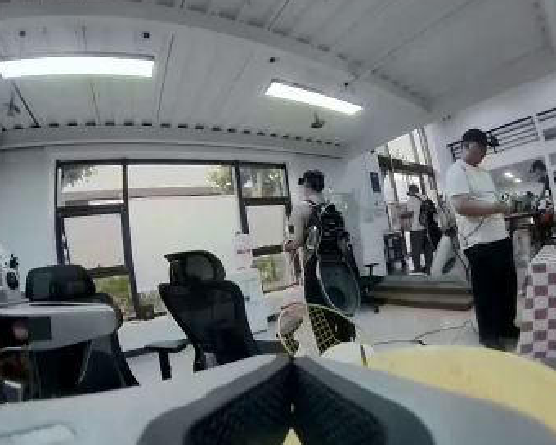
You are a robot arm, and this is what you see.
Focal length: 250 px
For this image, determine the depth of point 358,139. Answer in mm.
It's 4601 mm away.
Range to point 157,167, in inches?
It's about 143.0 in away.
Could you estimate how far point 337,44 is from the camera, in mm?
2210 mm, roughly.
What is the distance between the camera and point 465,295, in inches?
It's about 101.5 in away.
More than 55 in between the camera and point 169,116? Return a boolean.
true
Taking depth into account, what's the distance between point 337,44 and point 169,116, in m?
Close to 2.314 m.
